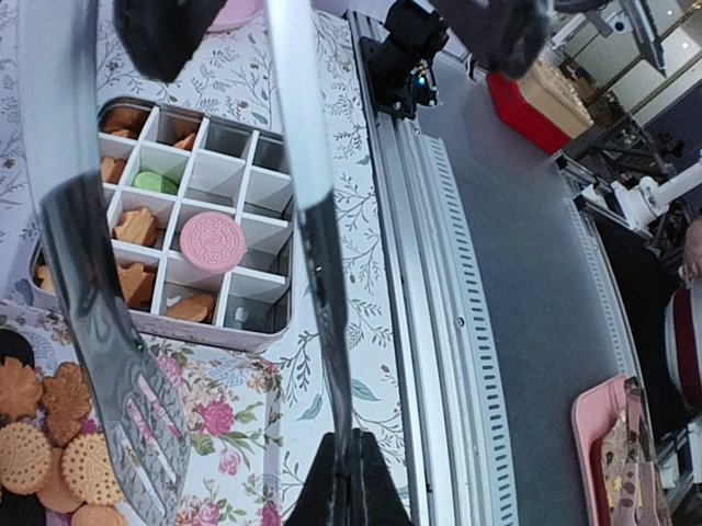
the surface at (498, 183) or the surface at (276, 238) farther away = surface at (498, 183)
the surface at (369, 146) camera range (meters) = 0.447
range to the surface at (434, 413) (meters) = 0.320
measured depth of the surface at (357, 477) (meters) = 0.071
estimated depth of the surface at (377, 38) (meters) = 0.609
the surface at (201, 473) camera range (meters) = 0.214
